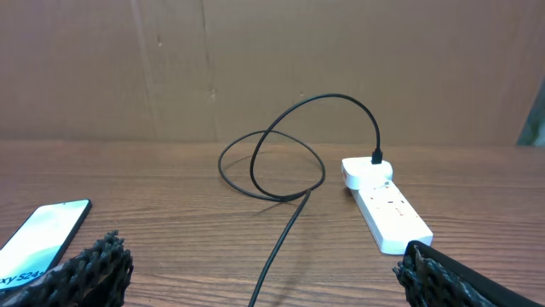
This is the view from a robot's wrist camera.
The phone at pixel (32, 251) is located 15.2 in from the end effector's fingertips.
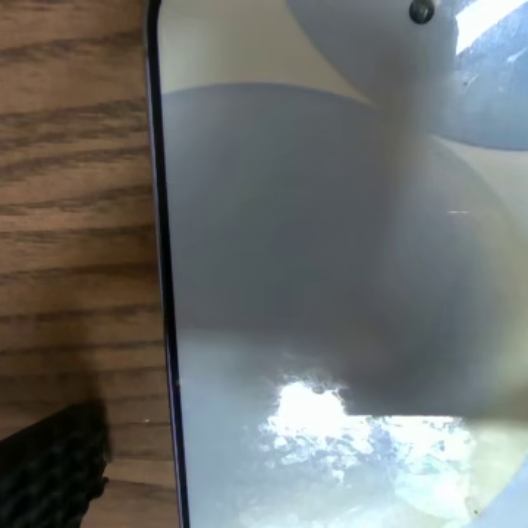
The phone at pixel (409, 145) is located 2.3 in from the end effector's fingertips.
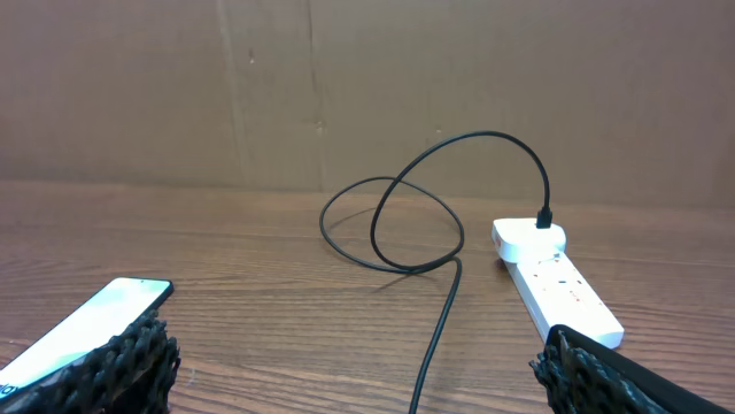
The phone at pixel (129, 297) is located 15.3 in from the end effector's fingertips.
